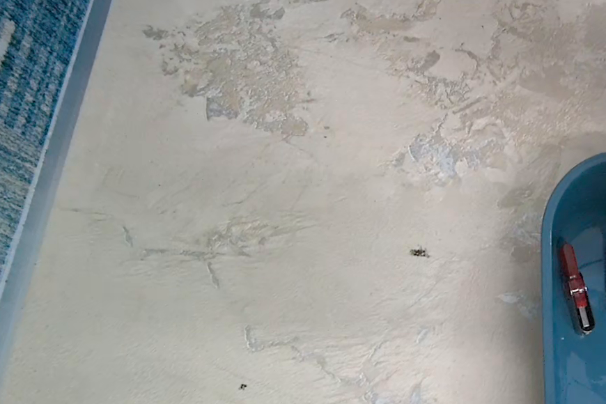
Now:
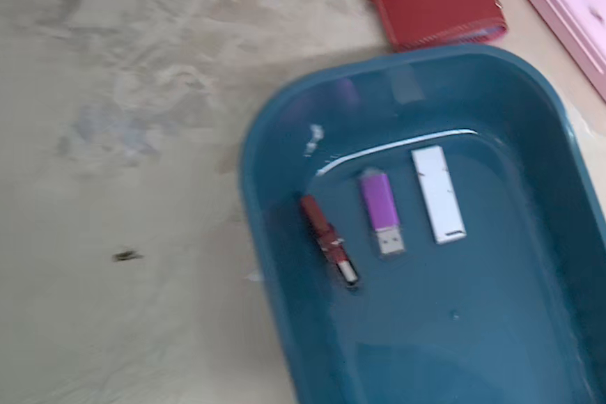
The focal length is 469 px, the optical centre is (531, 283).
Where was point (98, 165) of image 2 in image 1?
[419, 179]
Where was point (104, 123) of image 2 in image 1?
[431, 149]
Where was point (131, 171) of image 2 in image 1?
[440, 190]
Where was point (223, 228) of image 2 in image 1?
[492, 251]
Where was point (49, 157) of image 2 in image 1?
[390, 166]
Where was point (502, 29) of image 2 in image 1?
out of view
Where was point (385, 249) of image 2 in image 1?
out of view
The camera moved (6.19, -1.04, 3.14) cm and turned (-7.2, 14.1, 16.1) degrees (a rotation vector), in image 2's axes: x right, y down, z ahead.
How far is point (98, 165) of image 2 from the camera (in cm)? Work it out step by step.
In image 1: (419, 179)
Lens distortion: small, but non-square pixels can throw off triangulation
Estimated depth ≈ 25.5 cm
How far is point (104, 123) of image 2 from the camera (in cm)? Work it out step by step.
In image 1: (431, 149)
Lens distortion: small, but non-square pixels can throw off triangulation
Estimated depth ≈ 25.9 cm
